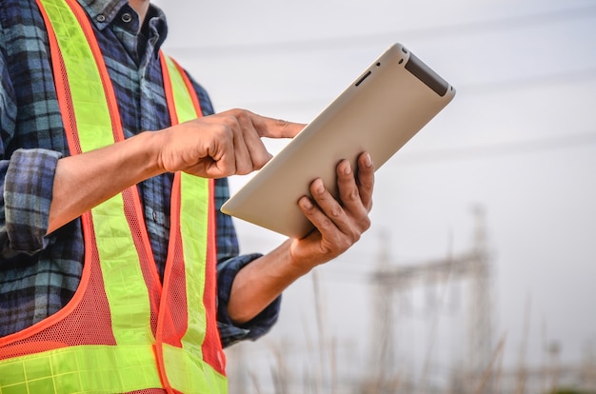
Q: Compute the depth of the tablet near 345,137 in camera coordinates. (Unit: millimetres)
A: Approximately 1366 mm
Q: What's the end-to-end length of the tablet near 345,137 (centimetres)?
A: Approximately 23.5 cm
